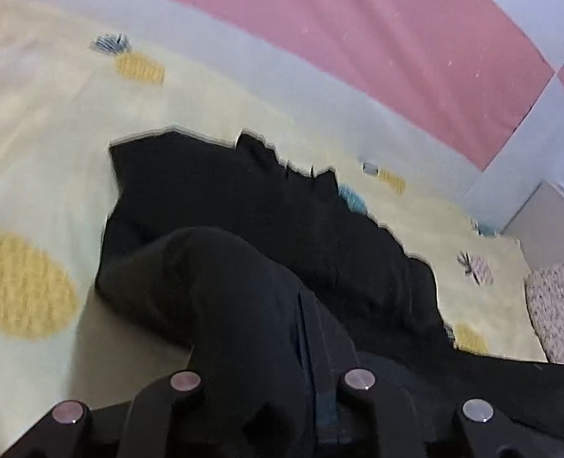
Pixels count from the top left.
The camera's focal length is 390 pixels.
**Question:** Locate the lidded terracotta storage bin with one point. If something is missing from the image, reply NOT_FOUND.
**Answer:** NOT_FOUND

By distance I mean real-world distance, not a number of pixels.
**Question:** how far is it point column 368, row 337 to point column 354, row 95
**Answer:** The distance is about 69 cm.

